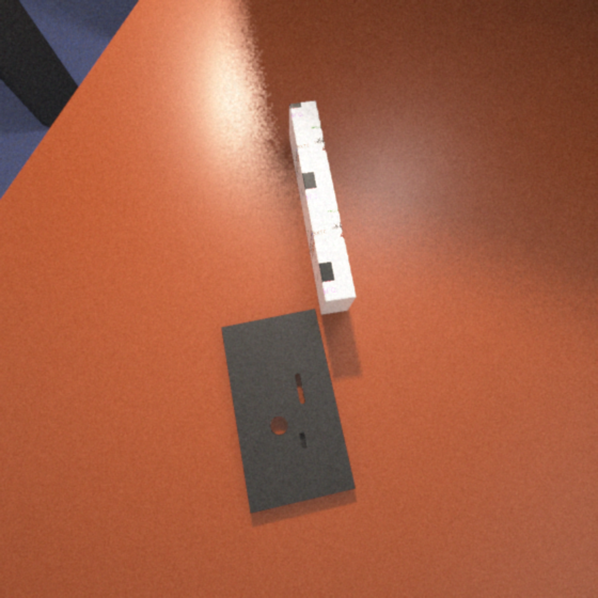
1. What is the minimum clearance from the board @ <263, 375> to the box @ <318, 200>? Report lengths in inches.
Approx. 0.2 inches.
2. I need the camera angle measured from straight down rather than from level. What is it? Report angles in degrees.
Approx. 15 degrees.
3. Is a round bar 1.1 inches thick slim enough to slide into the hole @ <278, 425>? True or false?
False.
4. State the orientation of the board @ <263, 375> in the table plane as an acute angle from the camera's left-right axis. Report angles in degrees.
Approx. 78 degrees.
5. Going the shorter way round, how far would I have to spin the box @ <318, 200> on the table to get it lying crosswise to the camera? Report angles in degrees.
Approx. 81 degrees.
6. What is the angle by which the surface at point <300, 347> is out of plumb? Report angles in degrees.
Approx. 90 degrees.
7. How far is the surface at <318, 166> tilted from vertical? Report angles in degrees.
Approx. 90 degrees.
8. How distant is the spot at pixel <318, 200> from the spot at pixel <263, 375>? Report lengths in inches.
Approx. 6.3 inches.
